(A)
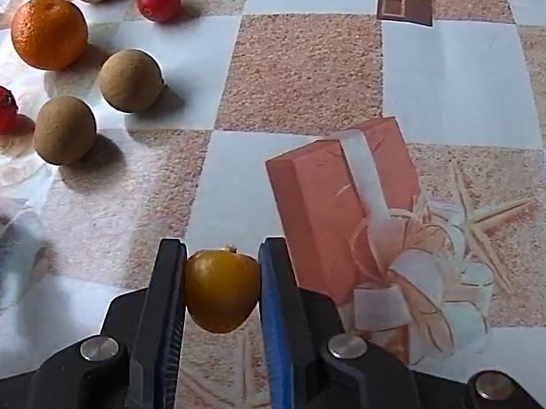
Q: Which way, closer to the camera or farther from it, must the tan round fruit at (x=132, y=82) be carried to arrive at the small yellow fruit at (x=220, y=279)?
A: Closer
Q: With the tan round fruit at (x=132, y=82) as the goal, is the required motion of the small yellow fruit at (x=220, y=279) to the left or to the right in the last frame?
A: Left
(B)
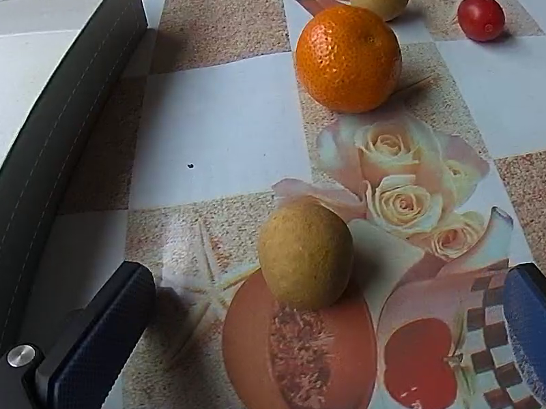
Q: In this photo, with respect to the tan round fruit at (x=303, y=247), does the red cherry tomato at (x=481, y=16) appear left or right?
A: Right
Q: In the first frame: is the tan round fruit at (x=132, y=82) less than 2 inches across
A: Yes
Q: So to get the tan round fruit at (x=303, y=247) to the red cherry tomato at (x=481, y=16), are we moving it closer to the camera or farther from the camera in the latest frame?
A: Farther
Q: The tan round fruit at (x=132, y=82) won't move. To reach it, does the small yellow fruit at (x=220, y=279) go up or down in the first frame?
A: Up
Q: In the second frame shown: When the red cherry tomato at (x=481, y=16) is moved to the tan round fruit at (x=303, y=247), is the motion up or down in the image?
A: Down
